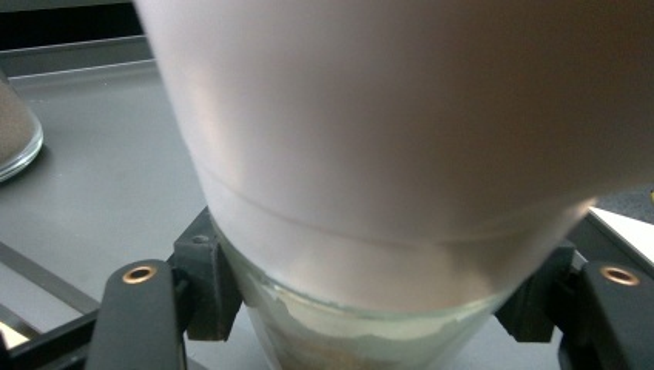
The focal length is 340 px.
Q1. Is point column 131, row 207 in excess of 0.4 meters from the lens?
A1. nope

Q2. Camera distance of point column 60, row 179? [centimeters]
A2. approx. 18.6 centimeters

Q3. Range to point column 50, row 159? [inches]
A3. approx. 7.7 inches

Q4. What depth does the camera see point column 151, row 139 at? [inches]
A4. approx. 8.6 inches

